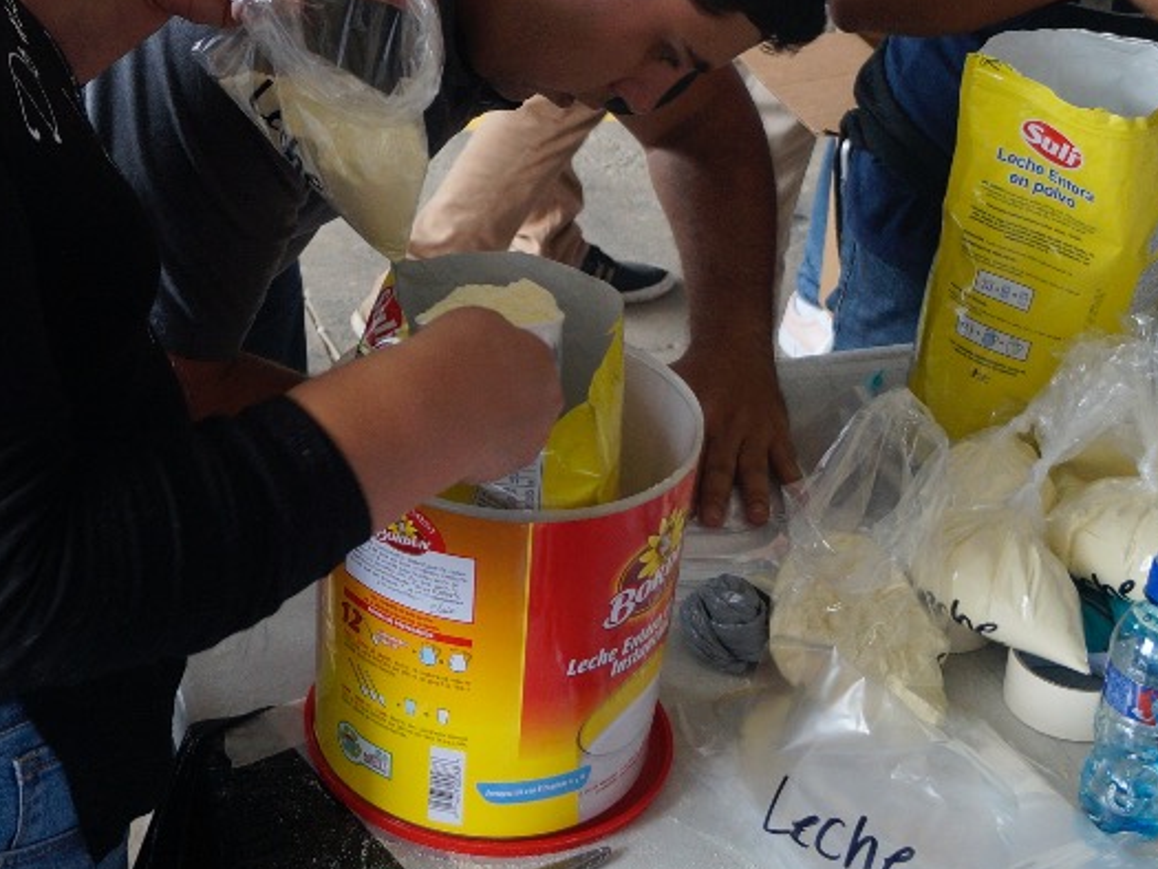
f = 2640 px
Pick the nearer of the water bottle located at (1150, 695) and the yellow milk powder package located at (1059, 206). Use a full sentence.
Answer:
Between the water bottle located at (1150, 695) and the yellow milk powder package located at (1059, 206), the one more in the foreground is the water bottle.
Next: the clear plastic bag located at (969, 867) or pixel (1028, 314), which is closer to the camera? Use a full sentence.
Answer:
Of the clear plastic bag located at (969, 867) and pixel (1028, 314), nearest the camera position is the clear plastic bag located at (969, 867).
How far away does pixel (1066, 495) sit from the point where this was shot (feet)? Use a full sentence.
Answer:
The camera's distance to pixel (1066, 495) comes out to 6.4 ft.
